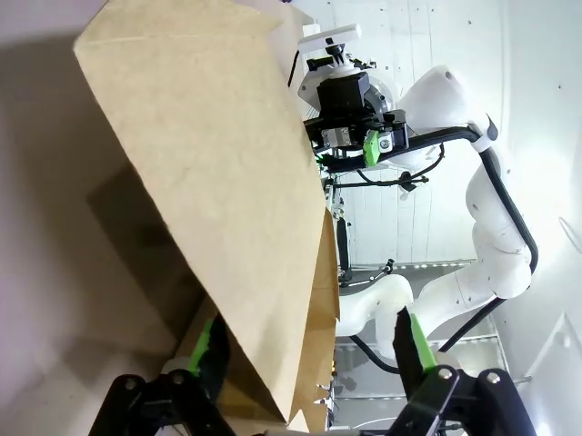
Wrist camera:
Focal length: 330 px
Point (449, 149) — depth in m? Leave out the unit.
3.04

Using depth, how far is point (507, 65) from point (449, 149) in m? Leave out the unit.
1.09

Is point (243, 338) or is point (452, 150) the farther one from the camera?
point (452, 150)

which one closer to camera, point (507, 65) or point (514, 322)?
point (507, 65)

please estimate depth for point (300, 293)
Report lengths in m. Leave out the unit.
0.20

Using depth, how far is point (300, 293) from point (243, 338) in m? Leave out the unit.
0.09

